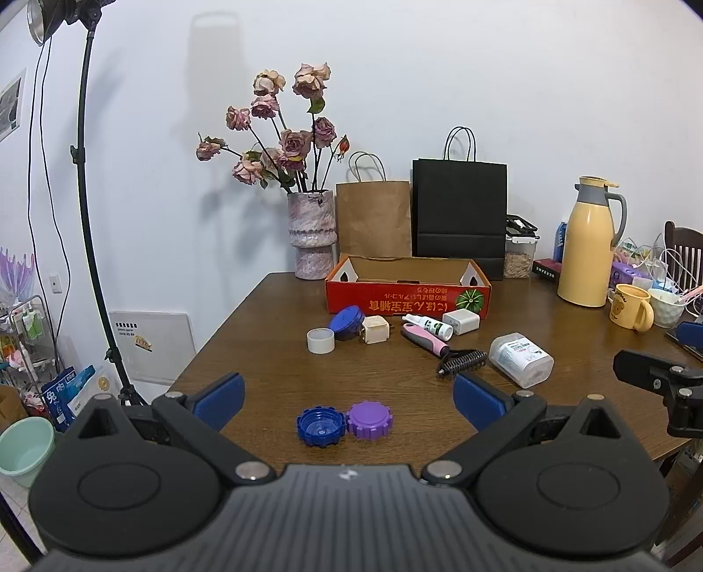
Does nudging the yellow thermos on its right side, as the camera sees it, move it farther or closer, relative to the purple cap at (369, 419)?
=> Closer
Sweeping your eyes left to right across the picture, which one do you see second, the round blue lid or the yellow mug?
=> The yellow mug
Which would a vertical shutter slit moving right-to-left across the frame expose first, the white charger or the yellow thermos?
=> The yellow thermos
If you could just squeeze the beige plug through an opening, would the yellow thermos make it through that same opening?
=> No
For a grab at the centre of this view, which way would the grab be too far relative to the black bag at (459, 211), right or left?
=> Left
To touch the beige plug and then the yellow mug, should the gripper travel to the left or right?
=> Right
